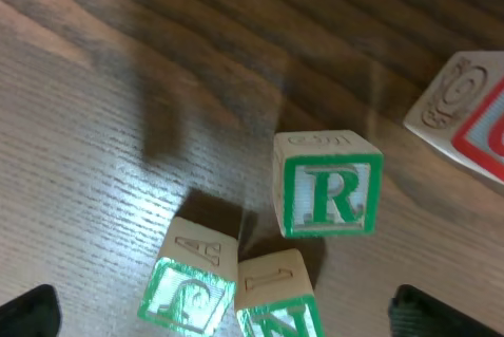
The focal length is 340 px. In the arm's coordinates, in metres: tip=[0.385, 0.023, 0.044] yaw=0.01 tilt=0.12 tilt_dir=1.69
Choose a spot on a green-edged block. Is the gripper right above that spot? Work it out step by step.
Green-edged block: at (188, 299)
Where the gripper would land: (221, 221)
Offset right in the image ≈ -0.011 m
Offset up in the image ≈ -0.017 m
Image right, in the arm's axes = (cos(yaw), sin(yaw)) = (cos(0.01), sin(0.01)) = (1.000, 0.010)
Image up, in the arm's axes = (-sin(yaw), cos(yaw)) = (-0.010, 1.000)
Move = offset right * image right + offset up * image up = -0.011 * (1.000, 0.010) + (-0.017) * (-0.010, 1.000) = (-0.011, -0.017) m
Target = tip + move = (0.385, 0.023) + (-0.011, -0.017) = (0.374, 0.006) m
Length of the move = sqrt((-0.011)^2 + (-0.017)^2) = 0.02025 m
Lined up (within 0.02 m)? 0.02025 >= 0.02, so no
